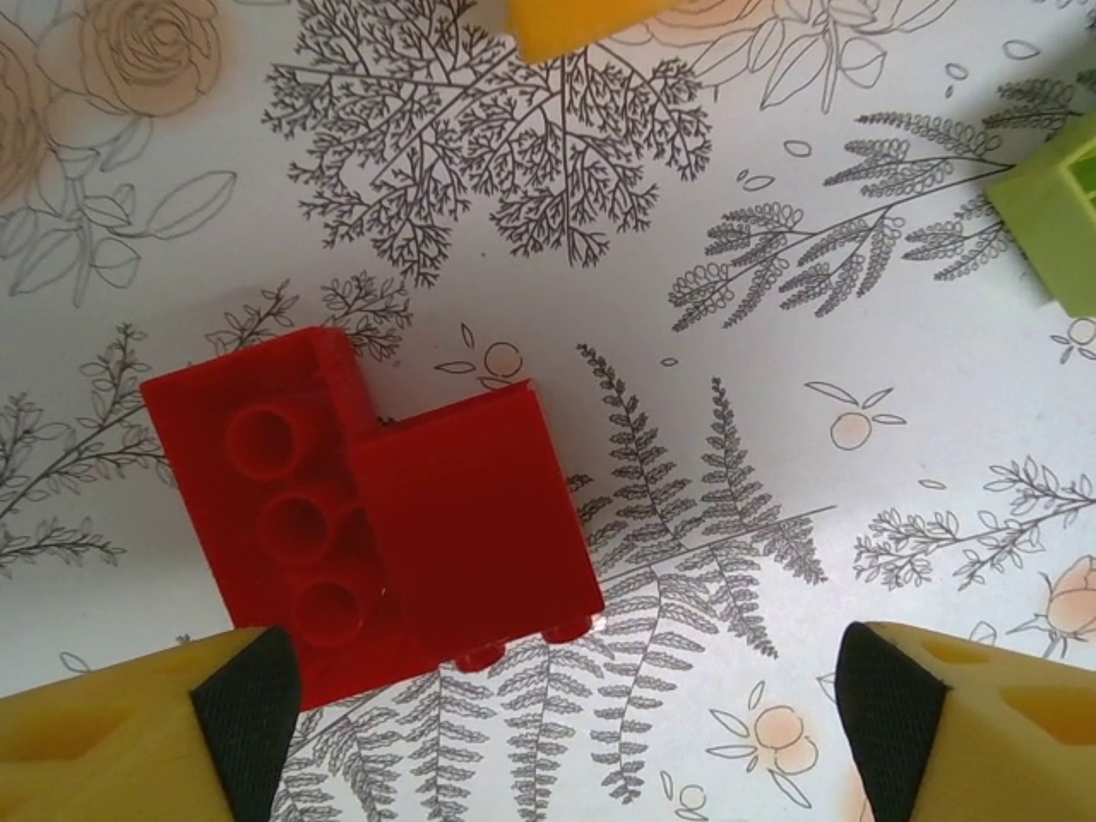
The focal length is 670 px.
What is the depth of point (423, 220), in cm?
13.2
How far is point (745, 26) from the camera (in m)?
0.13
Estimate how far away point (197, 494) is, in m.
0.12
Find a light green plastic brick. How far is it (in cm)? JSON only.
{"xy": [1045, 197], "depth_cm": 11.8}
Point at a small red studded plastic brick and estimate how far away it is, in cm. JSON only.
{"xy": [473, 521], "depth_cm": 10.6}
